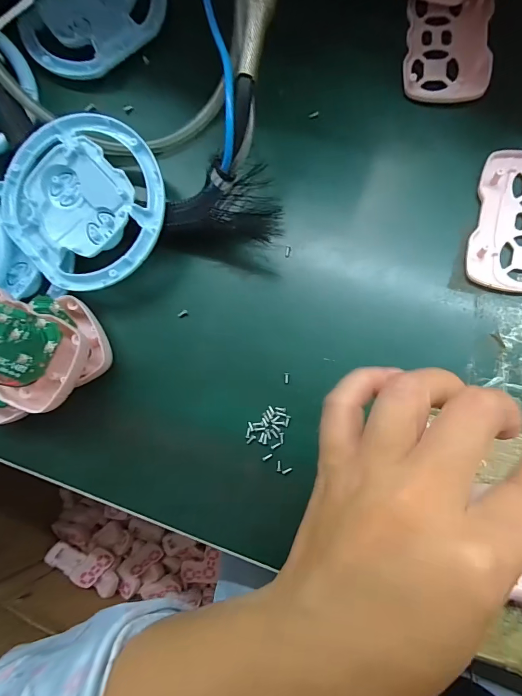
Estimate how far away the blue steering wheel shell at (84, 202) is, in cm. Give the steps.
Opposite edges: (84, 112), (84, 292)
Actual size: about 11.6 cm
Apparent size = 292 - 112 = 180 px
Focal length: about 370 px
Depth = focal length * actual size / apparent size = 370 * 11.6 / 180 = 23.8 cm
